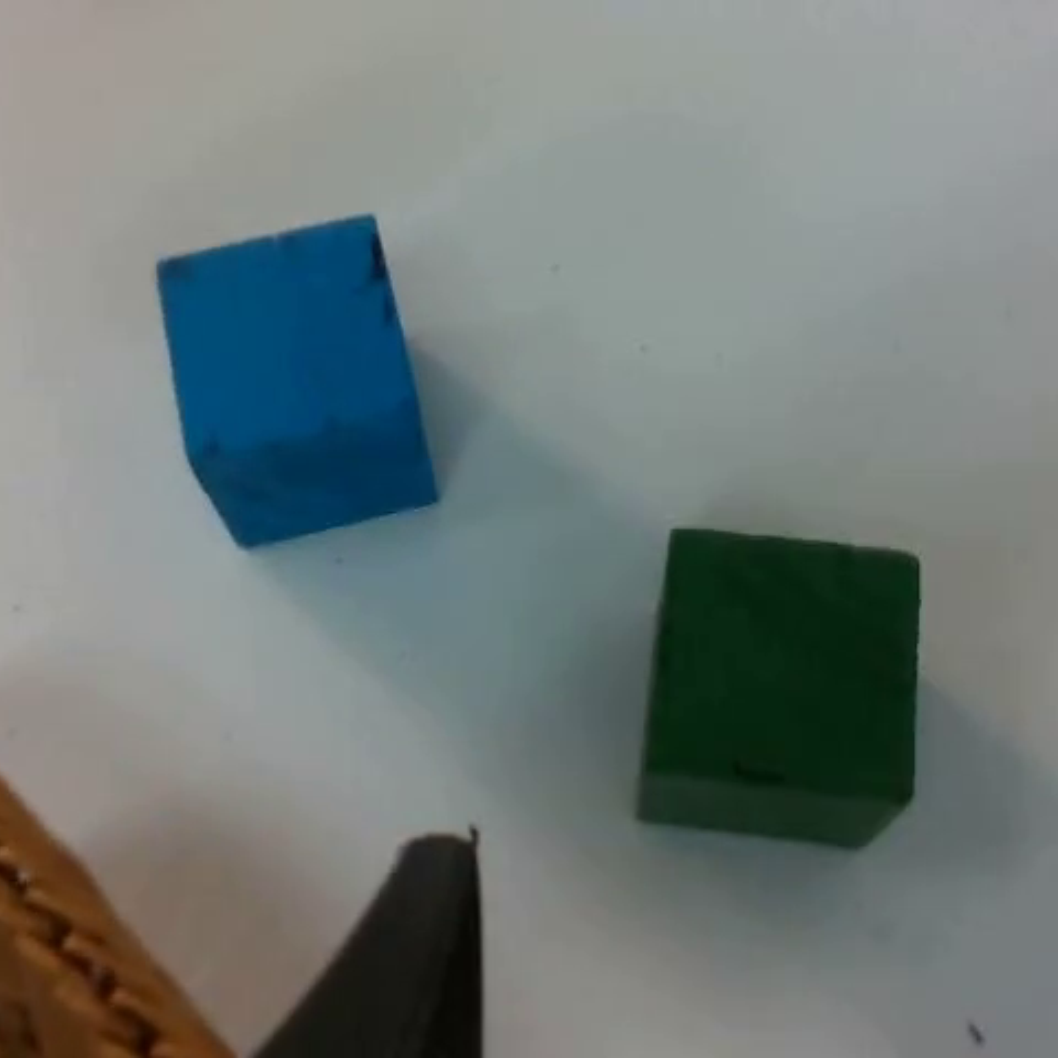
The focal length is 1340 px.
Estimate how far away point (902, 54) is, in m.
0.36
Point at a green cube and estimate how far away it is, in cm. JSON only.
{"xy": [781, 686], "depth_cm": 24.5}
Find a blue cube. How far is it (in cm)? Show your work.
Pixel: (298, 382)
Endpoints: (260, 239), (326, 530)
Apparent span = sqrt((326 - 260)^2 + (530 - 239)^2) = 298 px
Actual span ≈ 6.5 cm
Distance from the camera = focal length * actual span / apparent span = 1340 * 6.5 / 298 = 29.2 cm
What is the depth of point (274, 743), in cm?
29.4
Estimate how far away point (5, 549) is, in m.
0.31
